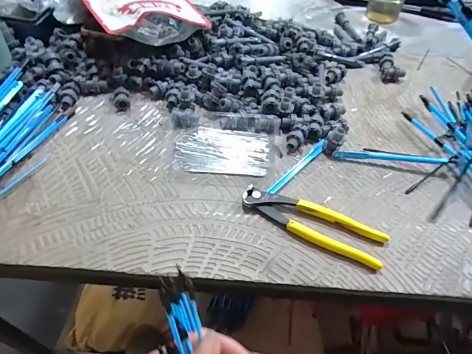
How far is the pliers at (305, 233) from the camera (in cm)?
40.0
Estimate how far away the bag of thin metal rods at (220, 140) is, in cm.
47.7
